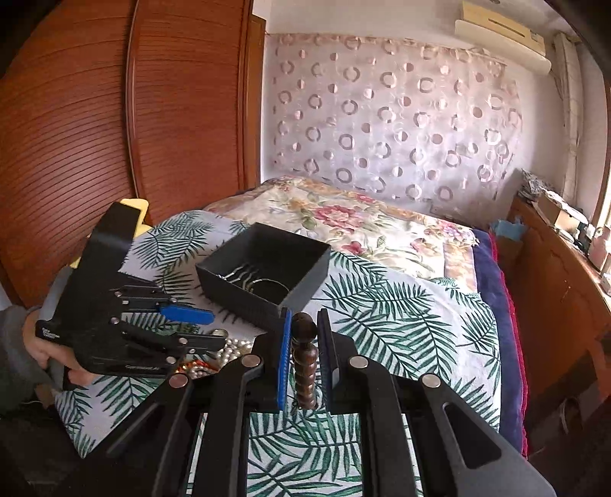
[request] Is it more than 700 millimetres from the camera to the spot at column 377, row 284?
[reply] no
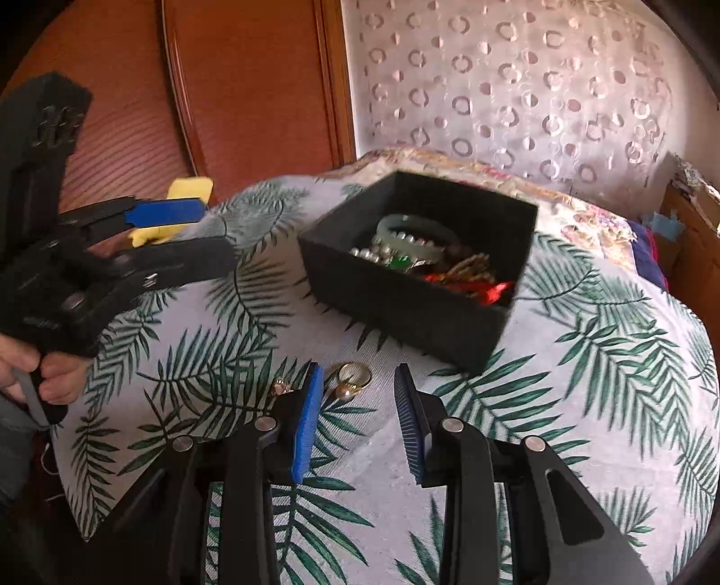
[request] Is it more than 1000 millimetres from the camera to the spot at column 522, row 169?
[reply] yes
